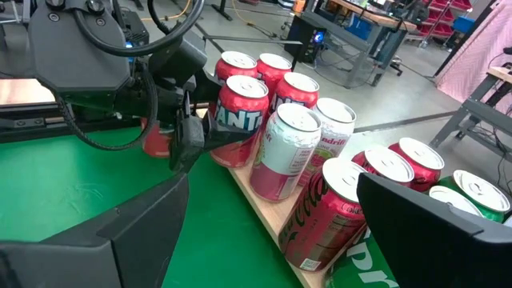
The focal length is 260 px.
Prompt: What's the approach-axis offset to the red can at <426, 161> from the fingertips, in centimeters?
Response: Something like 18 centimeters.

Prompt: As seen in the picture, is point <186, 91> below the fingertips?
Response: No.

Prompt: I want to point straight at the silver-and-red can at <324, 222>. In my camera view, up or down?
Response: Nudge it down.

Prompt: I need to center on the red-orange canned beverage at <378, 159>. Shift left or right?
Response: I'd say right.

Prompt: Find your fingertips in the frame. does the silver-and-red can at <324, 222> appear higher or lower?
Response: In the frame, the silver-and-red can at <324, 222> appears lower than the fingertips.

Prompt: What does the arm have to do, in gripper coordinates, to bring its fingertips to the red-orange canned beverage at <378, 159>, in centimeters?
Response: It's 12 centimeters to the right, 6 centimeters down and 15 centimeters forward.

